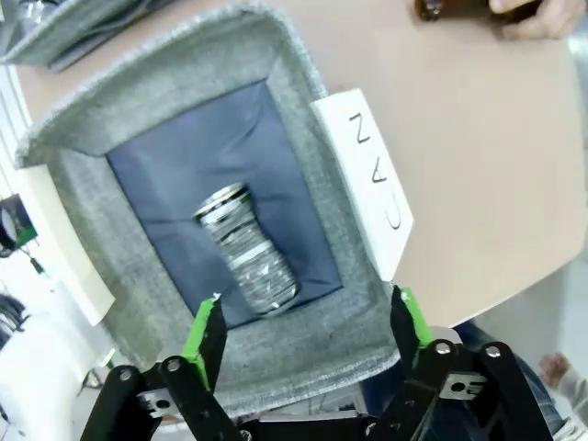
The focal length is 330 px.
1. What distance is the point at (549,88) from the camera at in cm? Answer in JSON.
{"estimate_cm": 28}
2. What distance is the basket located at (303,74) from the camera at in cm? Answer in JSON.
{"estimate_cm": 19}
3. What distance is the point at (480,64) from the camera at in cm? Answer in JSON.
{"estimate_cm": 27}
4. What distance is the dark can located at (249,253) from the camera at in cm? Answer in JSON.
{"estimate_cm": 27}
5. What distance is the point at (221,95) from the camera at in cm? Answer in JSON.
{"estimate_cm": 26}
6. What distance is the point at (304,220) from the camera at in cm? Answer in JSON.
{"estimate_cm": 31}
